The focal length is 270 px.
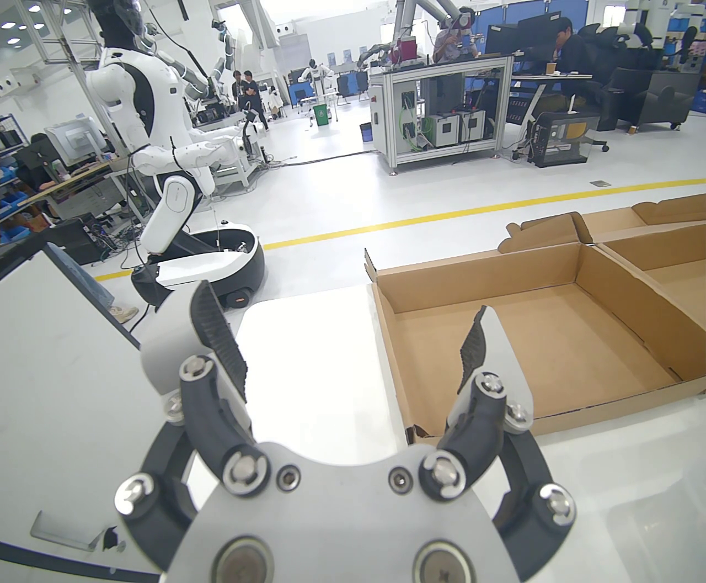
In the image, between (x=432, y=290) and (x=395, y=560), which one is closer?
(x=395, y=560)

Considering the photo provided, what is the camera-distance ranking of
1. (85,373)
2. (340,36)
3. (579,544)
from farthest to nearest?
(340,36), (85,373), (579,544)

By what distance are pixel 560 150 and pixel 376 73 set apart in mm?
1909

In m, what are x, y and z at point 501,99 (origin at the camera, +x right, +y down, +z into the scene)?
(1.562, -1.948, 2.495)

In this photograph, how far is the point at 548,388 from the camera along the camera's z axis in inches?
11.15

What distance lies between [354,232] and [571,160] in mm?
2251

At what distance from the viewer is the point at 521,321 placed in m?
0.362

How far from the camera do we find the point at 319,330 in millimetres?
425

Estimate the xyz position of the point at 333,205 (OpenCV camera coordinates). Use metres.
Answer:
(-0.096, -0.864, 2.520)

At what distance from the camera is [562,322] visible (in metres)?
0.347

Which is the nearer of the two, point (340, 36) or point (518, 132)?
point (518, 132)

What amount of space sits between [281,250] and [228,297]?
2.185 ft

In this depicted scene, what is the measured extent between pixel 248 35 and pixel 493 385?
24.364ft

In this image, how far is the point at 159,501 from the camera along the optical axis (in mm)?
62

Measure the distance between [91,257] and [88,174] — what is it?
978 millimetres

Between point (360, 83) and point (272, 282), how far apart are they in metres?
6.022

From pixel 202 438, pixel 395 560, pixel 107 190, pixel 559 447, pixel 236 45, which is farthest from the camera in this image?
pixel 236 45

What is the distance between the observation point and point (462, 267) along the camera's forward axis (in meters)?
0.393

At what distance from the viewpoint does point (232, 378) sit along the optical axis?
93mm

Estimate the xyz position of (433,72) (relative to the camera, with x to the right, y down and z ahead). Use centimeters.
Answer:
(82.5, -206.8, 233.6)

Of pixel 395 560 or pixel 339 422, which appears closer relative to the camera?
pixel 395 560

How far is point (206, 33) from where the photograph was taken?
3.712 m

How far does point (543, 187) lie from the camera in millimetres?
2113
